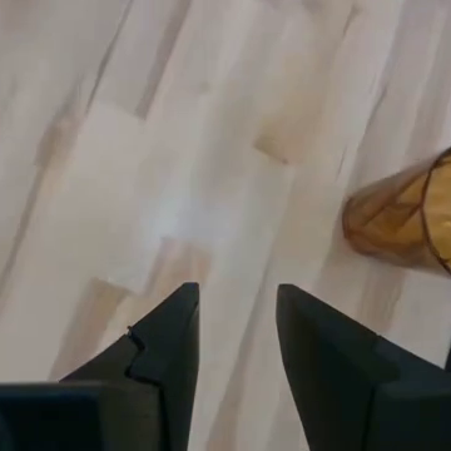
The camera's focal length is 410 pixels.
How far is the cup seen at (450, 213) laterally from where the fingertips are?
About 150 mm right.
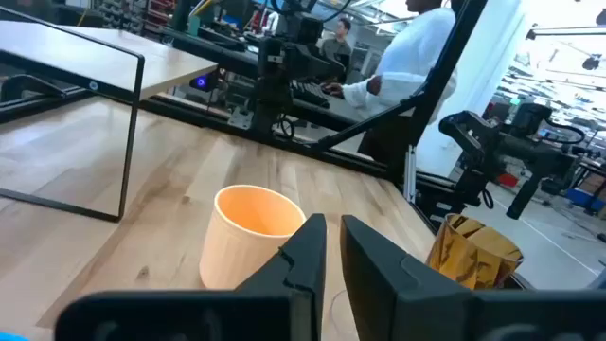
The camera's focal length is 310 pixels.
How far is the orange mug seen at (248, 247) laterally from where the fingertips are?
About 57 mm left.
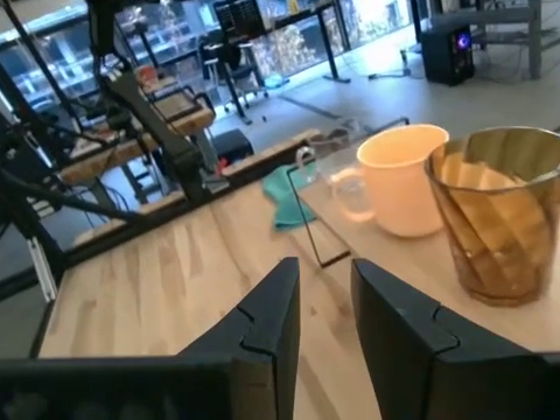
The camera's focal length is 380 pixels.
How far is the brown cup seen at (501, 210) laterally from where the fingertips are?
About 117 mm right.
